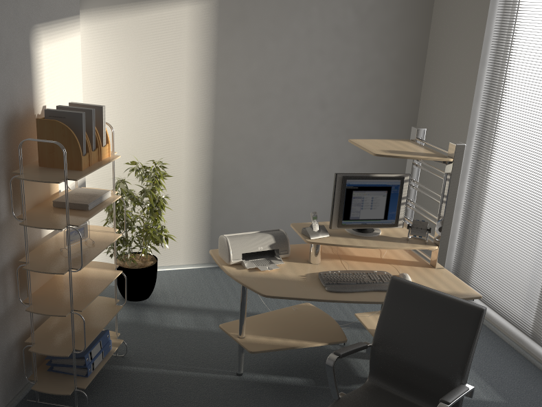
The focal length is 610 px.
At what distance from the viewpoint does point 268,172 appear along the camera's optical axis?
5434 mm

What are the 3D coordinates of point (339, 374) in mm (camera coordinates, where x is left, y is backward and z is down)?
(-457, -4025, 1136)

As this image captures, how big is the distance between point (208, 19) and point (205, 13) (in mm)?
51

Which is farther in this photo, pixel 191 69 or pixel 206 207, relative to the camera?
pixel 206 207

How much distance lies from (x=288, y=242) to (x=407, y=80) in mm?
2407

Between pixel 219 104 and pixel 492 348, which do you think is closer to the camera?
pixel 492 348

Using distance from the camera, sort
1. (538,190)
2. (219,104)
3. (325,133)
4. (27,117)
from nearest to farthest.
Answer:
(27,117) < (538,190) < (219,104) < (325,133)

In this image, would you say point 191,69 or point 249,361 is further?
point 191,69

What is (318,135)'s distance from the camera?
17.9 ft

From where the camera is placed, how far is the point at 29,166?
3.30 m

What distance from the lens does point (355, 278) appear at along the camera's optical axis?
3674 millimetres

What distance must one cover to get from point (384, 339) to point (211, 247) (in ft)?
9.01

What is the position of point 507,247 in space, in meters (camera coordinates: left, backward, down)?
(-1.83, -4.65, 0.34)

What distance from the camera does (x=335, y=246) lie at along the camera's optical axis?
4.23 meters

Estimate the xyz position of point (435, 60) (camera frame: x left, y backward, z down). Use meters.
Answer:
(-1.47, -5.41, -1.27)

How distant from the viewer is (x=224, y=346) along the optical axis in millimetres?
4270

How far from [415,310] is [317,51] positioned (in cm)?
293

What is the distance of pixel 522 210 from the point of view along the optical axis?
447cm

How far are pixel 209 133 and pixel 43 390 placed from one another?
2.48 metres

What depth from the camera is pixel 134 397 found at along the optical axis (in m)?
3.68

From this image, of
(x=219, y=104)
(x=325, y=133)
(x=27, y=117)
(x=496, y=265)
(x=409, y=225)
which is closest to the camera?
(x=27, y=117)

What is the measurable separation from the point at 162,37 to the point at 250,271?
2138 millimetres

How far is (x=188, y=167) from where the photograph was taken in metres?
5.20
